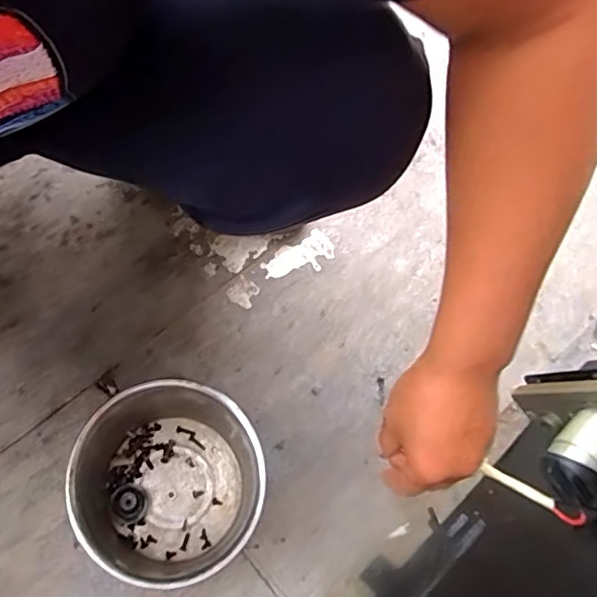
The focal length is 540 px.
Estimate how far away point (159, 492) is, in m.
0.430
